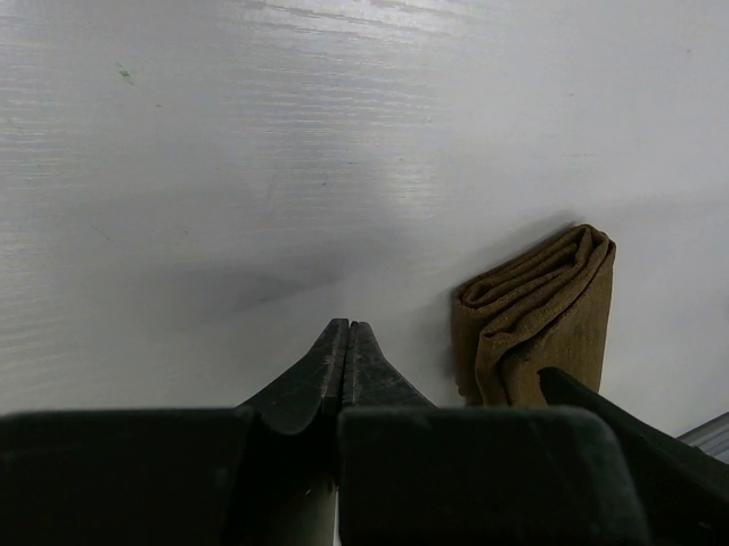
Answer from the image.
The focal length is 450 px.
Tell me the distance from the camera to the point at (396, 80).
I'd say 14.0 centimetres.
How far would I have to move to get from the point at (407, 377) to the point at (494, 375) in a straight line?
About 4.1 centimetres, straight-line.
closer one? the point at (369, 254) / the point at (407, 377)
That's the point at (369, 254).
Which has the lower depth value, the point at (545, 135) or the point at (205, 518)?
That's the point at (205, 518).
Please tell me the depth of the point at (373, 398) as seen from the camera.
It's roughly 8.1 centimetres from the lens.
